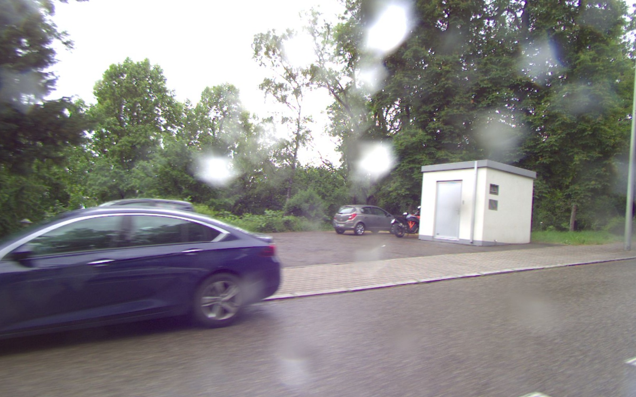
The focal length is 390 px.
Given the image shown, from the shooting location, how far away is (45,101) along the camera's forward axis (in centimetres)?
984

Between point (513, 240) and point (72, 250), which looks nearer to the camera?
point (72, 250)

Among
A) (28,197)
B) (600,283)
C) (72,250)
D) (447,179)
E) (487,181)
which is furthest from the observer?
(28,197)

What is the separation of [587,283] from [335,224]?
12977 mm

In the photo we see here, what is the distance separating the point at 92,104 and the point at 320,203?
1050 inches

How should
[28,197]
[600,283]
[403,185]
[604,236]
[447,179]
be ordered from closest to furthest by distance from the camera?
[600,283] < [447,179] < [604,236] < [403,185] < [28,197]

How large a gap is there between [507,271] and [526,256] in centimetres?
266

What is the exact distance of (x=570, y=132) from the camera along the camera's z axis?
19845 millimetres

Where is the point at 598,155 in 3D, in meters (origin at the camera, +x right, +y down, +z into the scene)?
(13.75, -2.03, 19.99)

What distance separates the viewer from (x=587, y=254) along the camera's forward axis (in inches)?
487

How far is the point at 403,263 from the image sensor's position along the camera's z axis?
9.80 meters

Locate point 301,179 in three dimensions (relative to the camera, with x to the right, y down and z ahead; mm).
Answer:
(-1359, -1470, 31402)

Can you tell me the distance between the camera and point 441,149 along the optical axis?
21.5 meters

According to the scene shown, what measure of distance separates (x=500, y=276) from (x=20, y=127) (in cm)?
1239

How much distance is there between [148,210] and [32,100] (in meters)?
8.77

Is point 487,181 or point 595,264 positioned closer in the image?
point 595,264

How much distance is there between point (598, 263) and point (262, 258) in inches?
380

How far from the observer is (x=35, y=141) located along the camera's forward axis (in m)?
10.1

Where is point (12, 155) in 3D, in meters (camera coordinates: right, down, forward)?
(-7.99, -1.07, 9.73)

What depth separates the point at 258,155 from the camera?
1104 inches

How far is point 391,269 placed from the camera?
8.99 m

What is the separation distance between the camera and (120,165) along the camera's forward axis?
3619 centimetres

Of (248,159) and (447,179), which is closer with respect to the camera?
(447,179)
